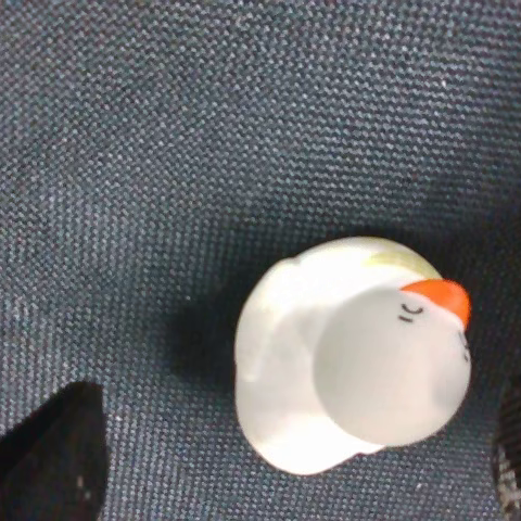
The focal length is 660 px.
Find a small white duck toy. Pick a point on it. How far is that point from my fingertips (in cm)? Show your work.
Where the fingertips would meet: pixel (297, 425), depth: about 12.4 cm
Small white duck toy: pixel (350, 364), depth: about 11.2 cm
Ahead = object depth - fingertip depth = 11.2 - 12.4 = -1.2 cm
Right of the fingertips: about 0.9 cm
Down from the fingertips: about -1.3 cm
Total distance = sqrt(ahead^2 + right^2 + down^2) = sqrt((-1.2)^2 + 0.9^2 + (-1.3)^2) = 2.0 cm
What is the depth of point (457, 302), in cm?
11.4
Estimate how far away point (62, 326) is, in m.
0.148
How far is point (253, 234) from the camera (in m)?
0.141
